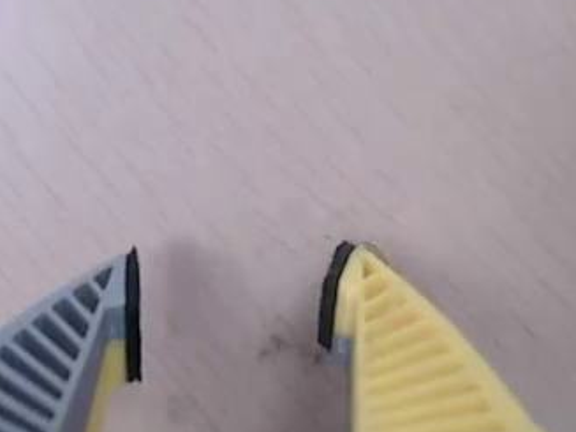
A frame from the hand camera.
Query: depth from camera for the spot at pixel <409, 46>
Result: About 124 millimeters.
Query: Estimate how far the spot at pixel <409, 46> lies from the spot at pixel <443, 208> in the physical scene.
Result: About 26 millimeters.
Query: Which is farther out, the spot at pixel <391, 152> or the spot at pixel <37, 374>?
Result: The spot at pixel <391, 152>.
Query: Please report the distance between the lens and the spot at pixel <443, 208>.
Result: About 130 millimeters.
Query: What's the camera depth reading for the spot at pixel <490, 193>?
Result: About 130 millimeters.
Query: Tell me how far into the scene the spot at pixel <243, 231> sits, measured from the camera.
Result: About 128 millimeters.
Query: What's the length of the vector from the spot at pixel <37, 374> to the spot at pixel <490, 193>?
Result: About 74 millimeters.
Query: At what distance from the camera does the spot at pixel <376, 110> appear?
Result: About 125 millimeters.
